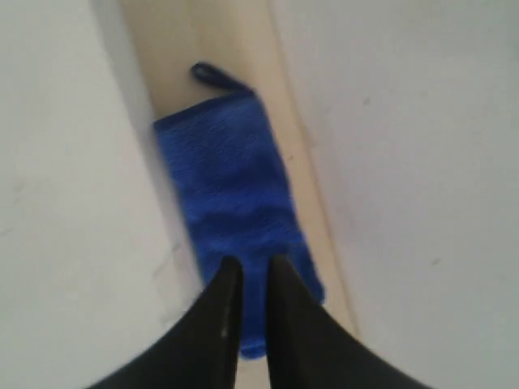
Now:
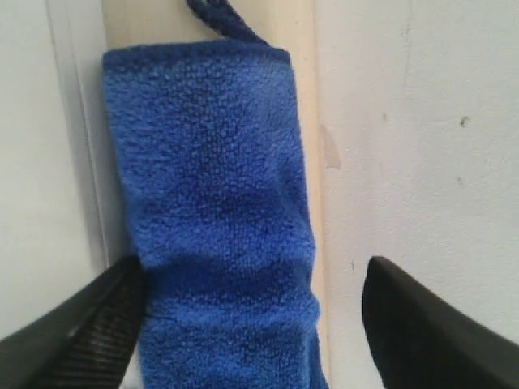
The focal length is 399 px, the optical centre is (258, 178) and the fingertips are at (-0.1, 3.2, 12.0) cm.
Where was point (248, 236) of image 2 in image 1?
[240, 196]
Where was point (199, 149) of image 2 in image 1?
[204, 157]
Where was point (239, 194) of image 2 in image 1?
[229, 175]
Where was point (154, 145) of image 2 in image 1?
[182, 161]
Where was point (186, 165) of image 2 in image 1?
[199, 167]
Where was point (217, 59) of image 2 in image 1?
[203, 112]
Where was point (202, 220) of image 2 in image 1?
[213, 193]
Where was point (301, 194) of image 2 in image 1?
[273, 168]
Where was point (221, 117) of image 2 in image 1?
[211, 139]
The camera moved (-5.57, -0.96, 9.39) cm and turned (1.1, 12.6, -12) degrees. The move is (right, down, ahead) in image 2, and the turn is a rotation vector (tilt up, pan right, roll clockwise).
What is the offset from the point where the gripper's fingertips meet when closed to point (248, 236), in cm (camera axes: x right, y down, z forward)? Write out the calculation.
In image 1: (240, 196)
Lens distortion: small
With the camera's turn undone = (240, 196) rotated by (-1.1, -12.6, 12) degrees = (146, 191)
Disparity in x = 146 - 248 = -102 px
Pixels from centre = 146 - 258 = -112 px
Depth = (focal length * move right - pixels from centre * move ahead) / disparity = (399 * (-5.57) - (-112) * 9.39) / (-102) = (-2222.43 - (-1051.68)) / (-102) = -1170.75 / (-102) = 11.5 cm
Right of the camera = (x - centre x) * depth / focal length = (248 - 258) * 11.5 / 399 = -0.3 cm
Down from the camera = (y - centre y) * depth / focal length = (236 - 178) * 11.5 / 399 = 1.7 cm
From the fingertips = (right, down, depth) - fingertips = (-0.3, 1.7, 11.5) - (-0.1, 3.2, 12.0) = (-0.2, -1.5, -0.5) cm
Between the fingers? maybe
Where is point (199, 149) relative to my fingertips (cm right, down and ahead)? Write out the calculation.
In image 1: (204, 157)
Lens distortion: small
With the camera's turn undone = (204, 157) rotated by (-1.1, -12.6, 12) degrees = (116, 143)
Disparity in x = 116 - 199 = -83 px
Pixels from centre = 116 - 258 = -142 px
Depth = (focal length * move right - pixels from centre * move ahead) / disparity = (399 * (-5.57) - (-142) * 9.39) / (-83) = (-2222.43 - (-1333.38)) / (-83) = -889.05 / (-83) = 10.7 cm
Right of the camera = (x - centre x) * depth / focal length = (199 - 258) * 10.7 / 399 = -1.6 cm
Down from the camera = (y - centre y) * depth / focal length = (149 - 178) * 10.7 / 399 = -0.8 cm
From the fingertips = (right, down, depth) - fingertips = (-1.6, -0.8, 10.7) - (-0.1, 3.2, 12.0) = (-1.5, -4.0, -1.3) cm
Between the fingers? no
